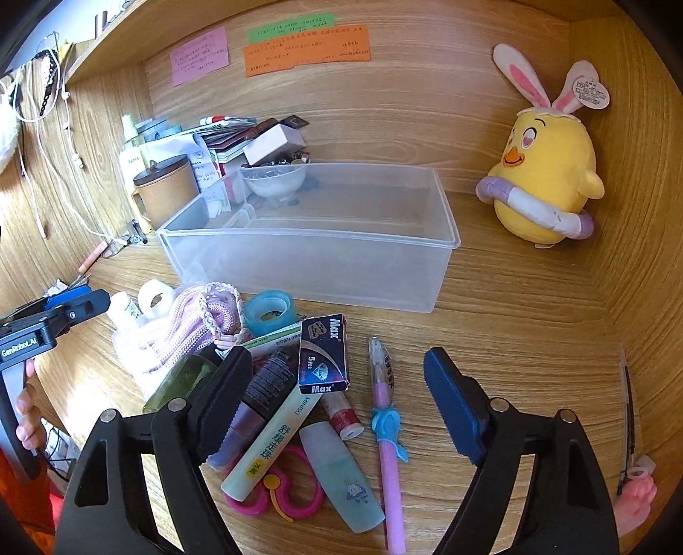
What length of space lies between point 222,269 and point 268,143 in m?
0.220

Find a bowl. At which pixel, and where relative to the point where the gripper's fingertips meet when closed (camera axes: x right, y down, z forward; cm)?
(273, 179), offset (-8.4, -17.5, 19.5)

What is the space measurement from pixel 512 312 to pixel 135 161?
0.525 m

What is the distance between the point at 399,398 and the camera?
16.0 centimetres

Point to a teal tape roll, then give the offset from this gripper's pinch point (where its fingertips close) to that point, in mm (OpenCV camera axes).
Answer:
(270,309), offset (-51, -17, 69)

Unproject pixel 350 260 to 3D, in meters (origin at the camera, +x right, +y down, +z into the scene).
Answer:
(0.010, -0.017, 0.187)

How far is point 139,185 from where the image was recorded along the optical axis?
26.5 centimetres

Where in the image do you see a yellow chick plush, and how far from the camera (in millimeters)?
(542, 170), 192 millimeters

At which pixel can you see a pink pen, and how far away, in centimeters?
[386,422], 13.9 centimeters

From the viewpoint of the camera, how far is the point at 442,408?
0.279 feet

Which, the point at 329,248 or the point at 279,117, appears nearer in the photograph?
the point at 329,248

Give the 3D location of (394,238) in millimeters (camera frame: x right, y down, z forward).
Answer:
(38, -30, 165)

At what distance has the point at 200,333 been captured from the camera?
186 millimetres

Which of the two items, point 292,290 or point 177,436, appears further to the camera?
point 292,290

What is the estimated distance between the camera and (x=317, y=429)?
0.445 ft

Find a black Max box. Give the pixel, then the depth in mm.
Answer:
[322, 354], 146 mm

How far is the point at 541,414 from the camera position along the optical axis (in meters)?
0.128

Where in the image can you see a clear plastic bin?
(307, 265)

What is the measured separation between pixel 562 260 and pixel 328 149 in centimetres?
38.4

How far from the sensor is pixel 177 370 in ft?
0.466

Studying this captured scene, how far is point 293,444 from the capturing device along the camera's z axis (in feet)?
0.444

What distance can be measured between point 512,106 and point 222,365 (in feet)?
1.467
